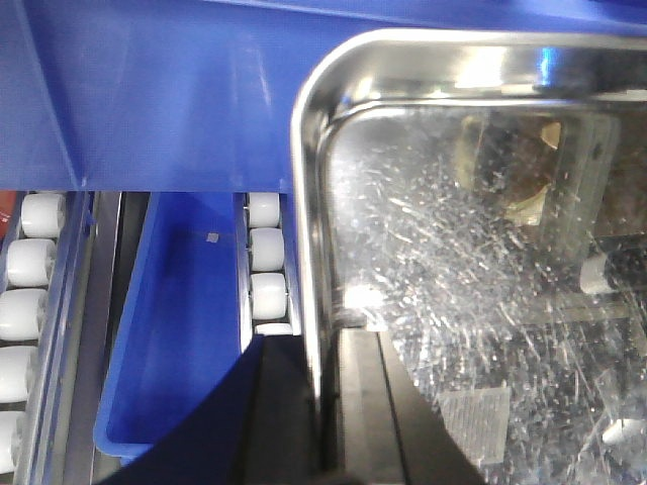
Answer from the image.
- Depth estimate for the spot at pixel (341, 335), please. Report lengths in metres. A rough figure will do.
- 0.10 metres.
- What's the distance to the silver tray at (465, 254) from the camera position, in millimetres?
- 167 millimetres.
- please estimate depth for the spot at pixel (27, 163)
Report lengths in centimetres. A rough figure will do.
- 27 centimetres.
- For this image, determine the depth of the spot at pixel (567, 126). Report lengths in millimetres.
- 184 millimetres.
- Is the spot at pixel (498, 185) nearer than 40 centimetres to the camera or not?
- Yes.
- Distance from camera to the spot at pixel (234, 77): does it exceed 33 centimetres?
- No.
